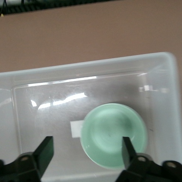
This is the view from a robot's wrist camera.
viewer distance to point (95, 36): 32 cm.
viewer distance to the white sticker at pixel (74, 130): 32 cm.
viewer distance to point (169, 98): 23 cm.
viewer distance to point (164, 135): 27 cm.
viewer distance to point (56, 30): 33 cm.
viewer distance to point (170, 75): 22 cm.
